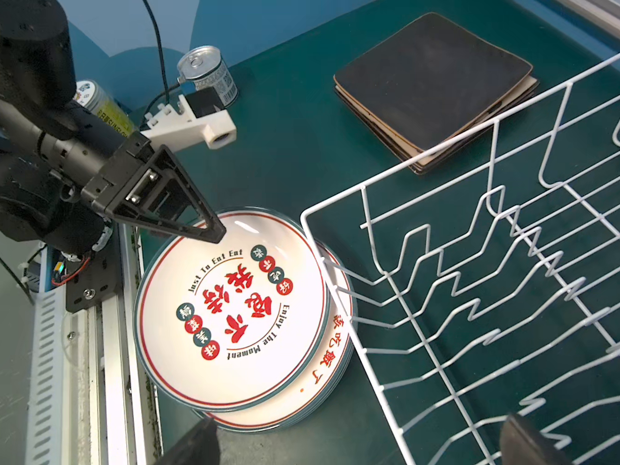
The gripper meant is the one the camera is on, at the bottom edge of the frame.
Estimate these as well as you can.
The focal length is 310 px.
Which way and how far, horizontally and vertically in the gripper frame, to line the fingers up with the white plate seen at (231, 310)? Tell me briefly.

Move the gripper 4.9in to the left and 4.4in down.

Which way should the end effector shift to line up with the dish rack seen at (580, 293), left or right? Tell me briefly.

The dish rack? right.

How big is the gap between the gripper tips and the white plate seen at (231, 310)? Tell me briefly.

I'd put it at 10.5in.

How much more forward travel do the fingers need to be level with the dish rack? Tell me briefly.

The dish rack: 7.7in.

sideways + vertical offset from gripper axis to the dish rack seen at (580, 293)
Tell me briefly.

Go 9.0in to the right and 3.4in down.

